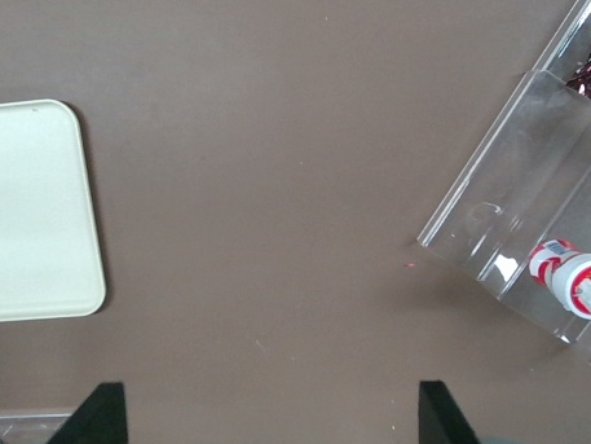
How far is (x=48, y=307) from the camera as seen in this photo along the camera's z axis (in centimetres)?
65.0

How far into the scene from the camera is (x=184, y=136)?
23.43 inches

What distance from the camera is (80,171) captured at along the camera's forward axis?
61.2 cm

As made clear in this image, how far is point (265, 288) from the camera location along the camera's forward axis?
62.3 cm

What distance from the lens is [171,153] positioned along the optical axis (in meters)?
0.60

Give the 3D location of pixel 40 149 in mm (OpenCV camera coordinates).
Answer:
(-298, -85, 610)

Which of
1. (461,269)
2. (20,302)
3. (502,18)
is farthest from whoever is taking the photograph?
(20,302)

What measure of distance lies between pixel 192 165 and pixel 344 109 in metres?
0.19

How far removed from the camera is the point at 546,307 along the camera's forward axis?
1.908ft

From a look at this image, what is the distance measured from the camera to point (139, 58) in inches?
22.94

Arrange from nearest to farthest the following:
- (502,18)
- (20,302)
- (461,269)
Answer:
(502,18)
(461,269)
(20,302)

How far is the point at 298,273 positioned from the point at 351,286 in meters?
0.07

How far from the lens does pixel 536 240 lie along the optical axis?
1.891 feet

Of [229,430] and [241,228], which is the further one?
[229,430]

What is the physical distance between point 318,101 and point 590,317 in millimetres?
341

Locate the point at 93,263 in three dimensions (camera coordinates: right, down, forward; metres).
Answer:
(-0.245, 0.050, 0.632)

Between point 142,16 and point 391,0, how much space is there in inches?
10.80

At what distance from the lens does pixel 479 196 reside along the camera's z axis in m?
0.58

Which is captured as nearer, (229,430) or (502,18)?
(502,18)

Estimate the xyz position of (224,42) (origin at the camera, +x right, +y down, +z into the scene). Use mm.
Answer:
(-79, -201, 570)

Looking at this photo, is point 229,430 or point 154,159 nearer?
point 154,159

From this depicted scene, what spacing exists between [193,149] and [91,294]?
22.2cm

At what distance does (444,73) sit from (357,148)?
125mm
